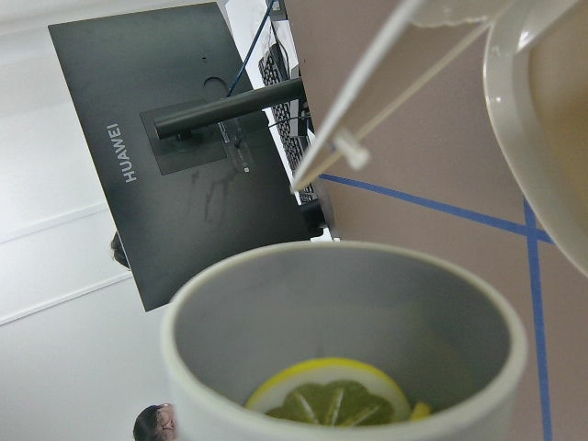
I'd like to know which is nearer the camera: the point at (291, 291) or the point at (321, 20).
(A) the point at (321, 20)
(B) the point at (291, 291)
B

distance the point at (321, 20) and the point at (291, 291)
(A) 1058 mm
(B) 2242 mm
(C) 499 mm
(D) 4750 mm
C

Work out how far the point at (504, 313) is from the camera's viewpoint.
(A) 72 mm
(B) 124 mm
B

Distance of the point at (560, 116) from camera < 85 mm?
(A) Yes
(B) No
B

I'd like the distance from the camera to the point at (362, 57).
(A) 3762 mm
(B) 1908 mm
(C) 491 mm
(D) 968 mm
C

